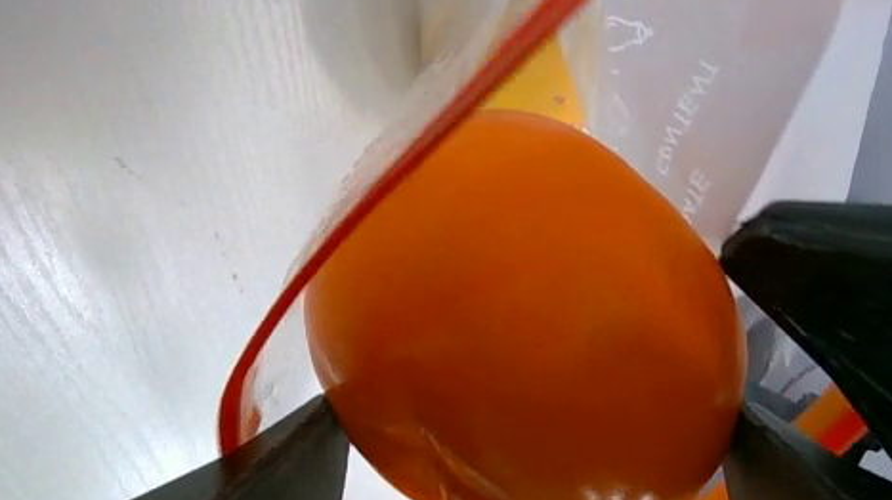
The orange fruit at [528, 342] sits 1.5 inches from the gripper's fingertips.
